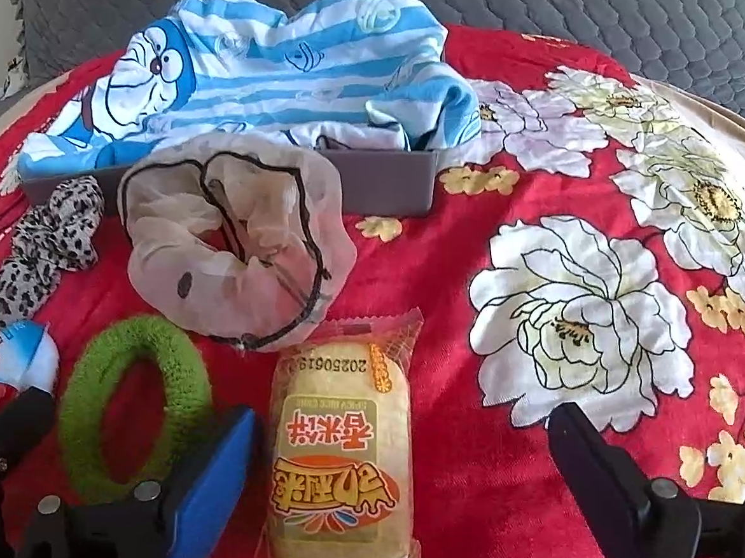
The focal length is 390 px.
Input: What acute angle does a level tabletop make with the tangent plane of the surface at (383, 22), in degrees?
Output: About 75 deg.
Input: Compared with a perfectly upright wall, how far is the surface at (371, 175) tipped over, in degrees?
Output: About 2 deg.
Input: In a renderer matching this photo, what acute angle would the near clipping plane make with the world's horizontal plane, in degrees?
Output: About 40 deg.
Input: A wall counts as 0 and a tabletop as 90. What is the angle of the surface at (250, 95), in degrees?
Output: About 88 deg.
